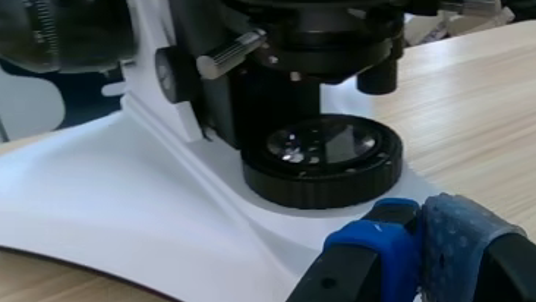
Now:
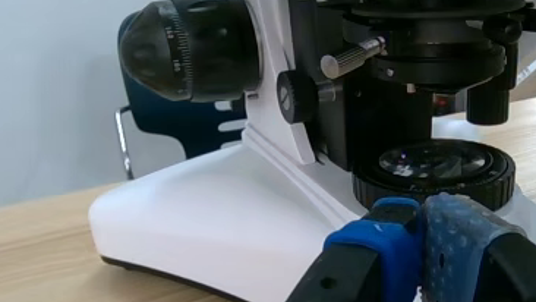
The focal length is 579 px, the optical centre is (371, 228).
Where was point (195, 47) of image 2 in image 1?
[58, 16]
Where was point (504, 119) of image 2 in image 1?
[393, 88]
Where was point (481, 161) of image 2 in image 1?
[370, 142]
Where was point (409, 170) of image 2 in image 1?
[299, 154]
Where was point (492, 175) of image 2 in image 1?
[381, 158]
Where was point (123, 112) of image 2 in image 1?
out of view
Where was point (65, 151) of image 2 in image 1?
out of view
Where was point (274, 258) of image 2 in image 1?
[165, 244]
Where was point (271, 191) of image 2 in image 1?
[157, 171]
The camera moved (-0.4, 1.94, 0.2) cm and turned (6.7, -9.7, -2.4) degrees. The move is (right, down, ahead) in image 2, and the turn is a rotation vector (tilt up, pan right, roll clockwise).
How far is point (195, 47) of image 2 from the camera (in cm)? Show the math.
Same point in image 1: (58, 16)
Lens distortion: small
Without the rotation = (58, 16) rotated by (-6.7, 9.7, 2.4) degrees = (190, 92)
Parallax in y = 92 - 47 = 45 px
Pixels from centre = 92 - 228 = -136 px
Depth = (focal length * move down - pixels from centre * move ahead) / parallax = (579 * 1.94 - (-136) * 0.2) / 45 = (1123.26 - (-27.2)) / 45 = 1150.46 / 45 = 25.6 cm
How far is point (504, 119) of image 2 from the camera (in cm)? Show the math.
Same point in image 1: (393, 88)
Lens distortion: small
Without the rotation = (393, 88) rotated by (-6.7, 9.7, 2.4) degrees = (496, 159)
Parallax in y = 159 - 119 = 40 px
Pixels from centre = 159 - 228 = -69 px
Depth = (focal length * move down - pixels from centre * move ahead) / parallax = (579 * 1.94 - (-69) * 0.2) / 40 = (1123.26 - (-13.8)) / 40 = 1137.06 / 40 = 28.4 cm
